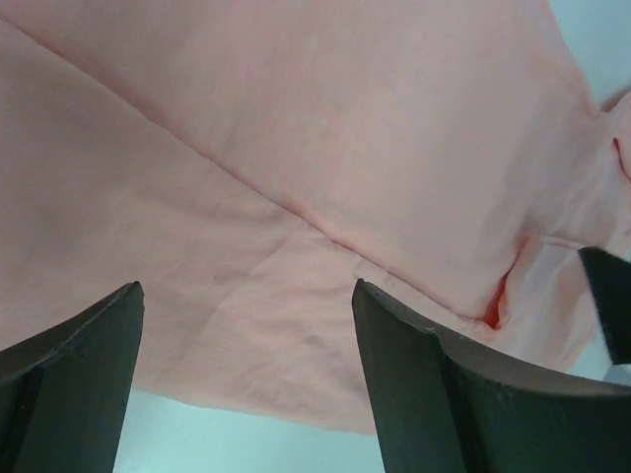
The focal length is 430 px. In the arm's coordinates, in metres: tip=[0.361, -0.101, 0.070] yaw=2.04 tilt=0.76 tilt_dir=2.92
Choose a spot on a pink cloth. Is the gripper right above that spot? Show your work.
Pink cloth: at (251, 152)
Going straight down, the gripper lands at: (181, 243)
Offset right in the image ≈ 0.037 m
Offset up in the image ≈ 0.040 m
Image right, in the arm's axes = (cos(yaw), sin(yaw)) = (cos(2.04), sin(2.04)) = (-0.452, 0.892)
Image up, in the arm's axes = (-sin(yaw), cos(yaw)) = (-0.892, -0.452)
Move = offset right × image right + offset up × image up = 0.037 × (-0.452, 0.892) + 0.040 × (-0.892, -0.452) = (-0.052, 0.015) m
Goal = tip + move = (0.361, -0.101) + (-0.052, 0.015) = (0.309, -0.086) m
Distance to move = √((-0.052)² + 0.015²) = 0.054 m
Lined up (within 0.02 m)? 0.054 ≥ 0.02, so no
